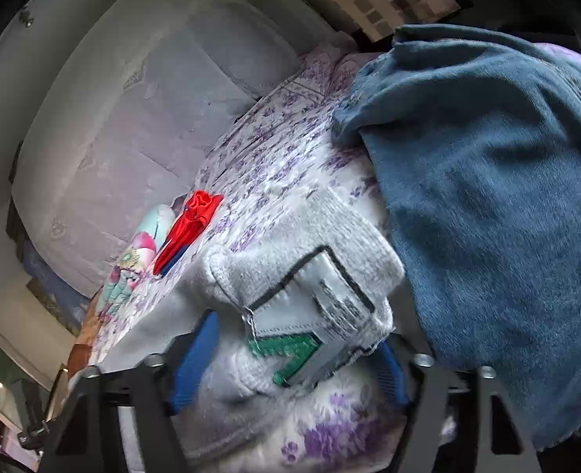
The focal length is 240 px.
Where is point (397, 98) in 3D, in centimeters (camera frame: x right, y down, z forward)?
(7.5, -9.9, 13.8)

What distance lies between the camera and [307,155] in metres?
0.34

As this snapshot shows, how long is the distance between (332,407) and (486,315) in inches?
2.67

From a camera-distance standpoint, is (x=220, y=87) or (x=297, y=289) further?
(x=220, y=87)

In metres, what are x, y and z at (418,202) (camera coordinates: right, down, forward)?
(0.060, -0.017, 0.102)

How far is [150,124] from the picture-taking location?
29.70 inches

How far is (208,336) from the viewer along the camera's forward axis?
9.4cm

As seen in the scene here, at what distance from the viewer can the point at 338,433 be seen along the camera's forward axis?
0.07 meters

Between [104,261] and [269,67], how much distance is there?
3.900 ft

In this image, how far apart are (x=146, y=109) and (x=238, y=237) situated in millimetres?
823

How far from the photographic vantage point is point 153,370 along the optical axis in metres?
0.06

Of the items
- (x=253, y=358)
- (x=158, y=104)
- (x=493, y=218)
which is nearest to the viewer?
(x=493, y=218)

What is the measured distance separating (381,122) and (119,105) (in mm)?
1027

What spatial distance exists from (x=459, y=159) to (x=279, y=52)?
2.808 feet

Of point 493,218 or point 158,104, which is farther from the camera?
point 158,104

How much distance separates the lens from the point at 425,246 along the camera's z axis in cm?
8.9

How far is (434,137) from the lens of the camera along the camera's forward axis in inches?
4.60

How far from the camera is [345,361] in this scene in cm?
8.3

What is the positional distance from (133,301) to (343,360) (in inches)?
23.37

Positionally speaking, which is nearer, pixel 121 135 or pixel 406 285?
pixel 406 285

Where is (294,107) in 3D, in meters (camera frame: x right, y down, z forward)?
(0.013, -0.401, 0.671)

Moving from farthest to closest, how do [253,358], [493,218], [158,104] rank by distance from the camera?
[158,104] > [253,358] > [493,218]

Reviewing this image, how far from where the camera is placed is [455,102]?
0.10m
